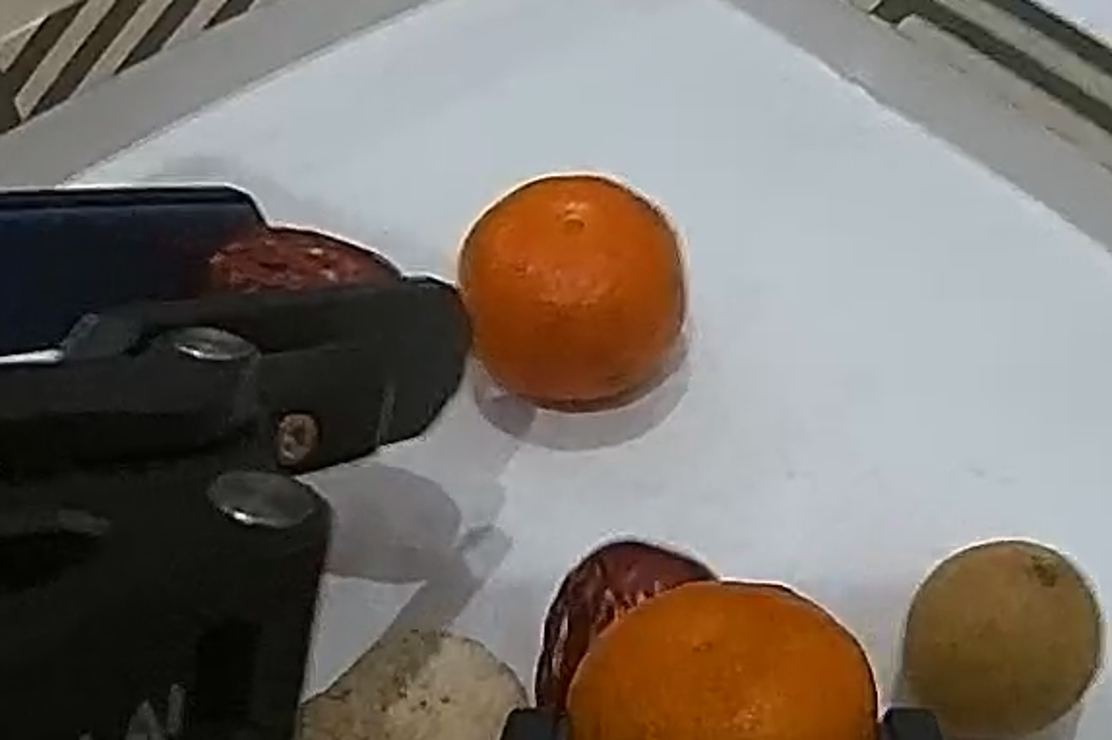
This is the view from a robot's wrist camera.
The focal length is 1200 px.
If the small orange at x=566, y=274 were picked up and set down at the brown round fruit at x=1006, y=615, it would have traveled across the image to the right.
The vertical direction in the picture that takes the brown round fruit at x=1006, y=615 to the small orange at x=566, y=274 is up.
